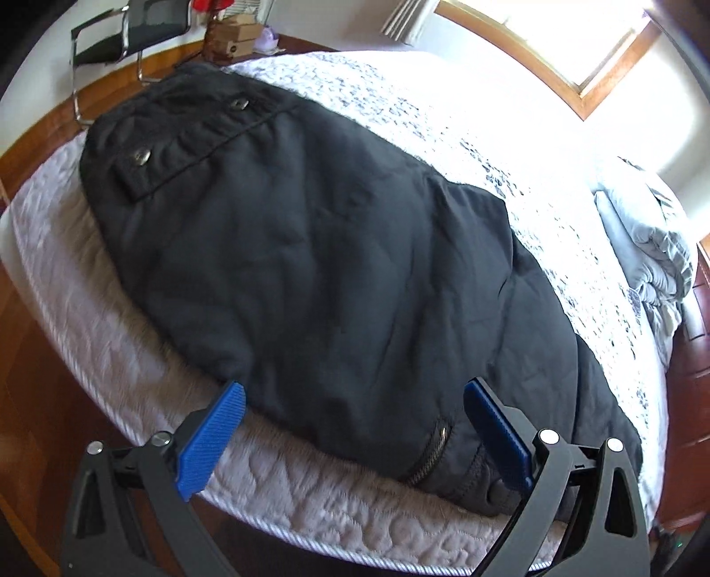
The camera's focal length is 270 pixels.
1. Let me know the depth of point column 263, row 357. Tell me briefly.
The estimated depth of point column 263, row 357 from the camera is 12.3cm.
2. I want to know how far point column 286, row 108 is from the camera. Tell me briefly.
Point column 286, row 108 sits 16.9cm from the camera.
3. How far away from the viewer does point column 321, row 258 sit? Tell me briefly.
From the viewpoint of this photo, point column 321, row 258 is 14.8cm away.
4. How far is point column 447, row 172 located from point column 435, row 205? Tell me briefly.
A string stretched from point column 447, row 172 to point column 435, row 205 would measure 15.0cm.
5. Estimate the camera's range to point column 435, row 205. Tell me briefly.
Point column 435, row 205 is at a depth of 19.8cm.
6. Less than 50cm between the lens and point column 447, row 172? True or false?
True.
